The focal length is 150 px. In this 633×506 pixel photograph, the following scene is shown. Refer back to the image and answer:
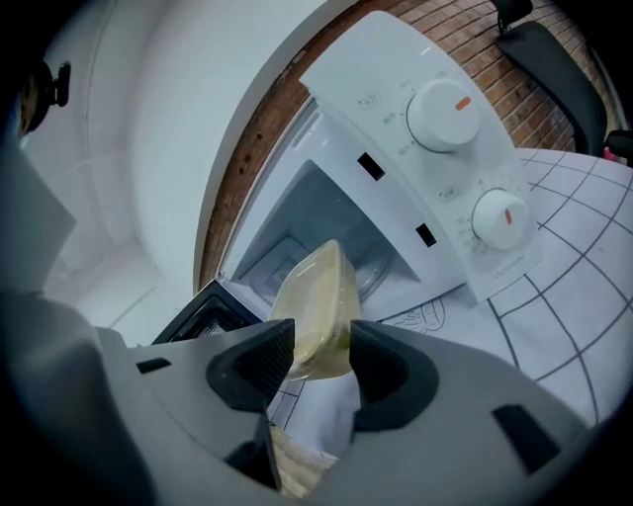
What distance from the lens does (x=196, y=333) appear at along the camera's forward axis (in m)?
0.21

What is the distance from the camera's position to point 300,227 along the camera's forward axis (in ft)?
1.58

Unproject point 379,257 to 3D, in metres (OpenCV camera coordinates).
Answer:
(0.104, 0.013, 0.248)

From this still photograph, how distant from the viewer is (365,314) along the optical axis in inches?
7.97

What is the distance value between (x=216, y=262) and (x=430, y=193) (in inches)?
57.17

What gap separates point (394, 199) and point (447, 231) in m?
0.05

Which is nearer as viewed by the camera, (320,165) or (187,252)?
(320,165)

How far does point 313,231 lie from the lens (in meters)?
0.47

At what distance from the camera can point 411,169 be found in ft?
0.25

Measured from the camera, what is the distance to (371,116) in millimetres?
67

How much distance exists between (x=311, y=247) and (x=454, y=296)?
416mm

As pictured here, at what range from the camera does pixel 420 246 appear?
0.418ft

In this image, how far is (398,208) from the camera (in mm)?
118

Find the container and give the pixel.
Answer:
(317, 302)

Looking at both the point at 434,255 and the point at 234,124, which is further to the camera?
the point at 234,124

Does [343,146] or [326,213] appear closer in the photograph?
[343,146]

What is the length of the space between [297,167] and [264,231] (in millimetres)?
97

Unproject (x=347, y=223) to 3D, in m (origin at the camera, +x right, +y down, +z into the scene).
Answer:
(0.081, -0.075, 0.419)
